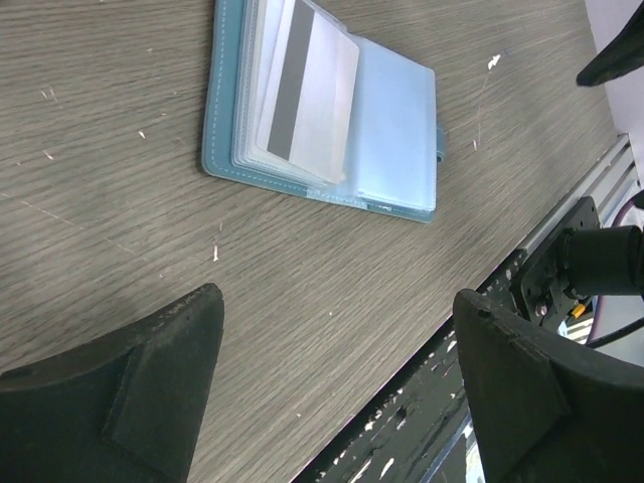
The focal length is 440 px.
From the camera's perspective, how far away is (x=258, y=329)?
8.10 inches

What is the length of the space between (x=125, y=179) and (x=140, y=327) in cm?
9.0

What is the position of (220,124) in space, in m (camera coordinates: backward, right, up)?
(-0.194, -0.044, 0.052)

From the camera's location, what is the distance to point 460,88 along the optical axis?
331mm

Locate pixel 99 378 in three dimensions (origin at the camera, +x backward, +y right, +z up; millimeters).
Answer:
(-76, -38, -24)

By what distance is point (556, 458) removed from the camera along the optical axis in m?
0.075

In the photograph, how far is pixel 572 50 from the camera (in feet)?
1.593

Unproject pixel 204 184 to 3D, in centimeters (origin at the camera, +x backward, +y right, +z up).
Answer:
(-19.6, -5.2, 2.5)

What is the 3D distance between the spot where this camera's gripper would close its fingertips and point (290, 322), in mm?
74

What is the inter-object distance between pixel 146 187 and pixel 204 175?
2.6cm

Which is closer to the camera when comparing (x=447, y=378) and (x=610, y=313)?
(x=447, y=378)

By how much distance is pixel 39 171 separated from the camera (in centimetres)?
15.8

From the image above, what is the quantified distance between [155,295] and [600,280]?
1.192ft

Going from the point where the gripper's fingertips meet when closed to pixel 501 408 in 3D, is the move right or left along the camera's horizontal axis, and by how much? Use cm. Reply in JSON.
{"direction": "right", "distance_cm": 3.8}

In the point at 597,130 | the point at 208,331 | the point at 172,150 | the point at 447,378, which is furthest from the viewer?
the point at 597,130

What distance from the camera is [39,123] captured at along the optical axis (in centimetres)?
15.9

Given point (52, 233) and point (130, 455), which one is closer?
point (130, 455)

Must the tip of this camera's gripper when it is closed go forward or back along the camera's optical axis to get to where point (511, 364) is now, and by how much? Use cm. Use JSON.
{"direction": "back", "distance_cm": 5.4}

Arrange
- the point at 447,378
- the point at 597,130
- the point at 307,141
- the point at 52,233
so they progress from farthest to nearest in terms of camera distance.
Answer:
1. the point at 597,130
2. the point at 447,378
3. the point at 307,141
4. the point at 52,233

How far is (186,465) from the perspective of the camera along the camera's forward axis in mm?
118

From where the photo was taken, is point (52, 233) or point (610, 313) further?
point (610, 313)

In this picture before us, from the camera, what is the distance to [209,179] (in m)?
0.197

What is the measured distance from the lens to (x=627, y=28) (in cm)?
18.2

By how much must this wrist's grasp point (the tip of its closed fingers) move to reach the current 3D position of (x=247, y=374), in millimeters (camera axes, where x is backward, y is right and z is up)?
(-51, -39, -42)

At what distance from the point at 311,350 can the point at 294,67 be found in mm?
141

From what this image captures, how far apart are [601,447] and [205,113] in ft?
0.593

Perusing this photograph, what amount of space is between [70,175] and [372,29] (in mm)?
199
